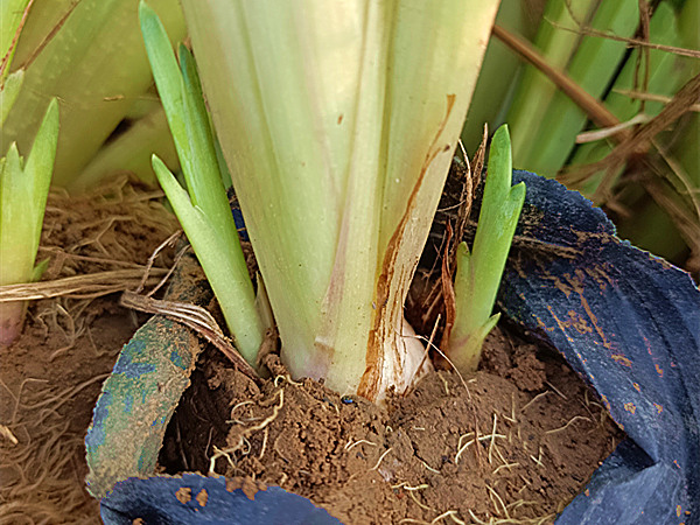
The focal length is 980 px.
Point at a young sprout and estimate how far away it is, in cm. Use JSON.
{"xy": [485, 257], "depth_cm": 27.2}
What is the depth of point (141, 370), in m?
0.264
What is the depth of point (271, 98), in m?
0.238
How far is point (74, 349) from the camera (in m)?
0.309
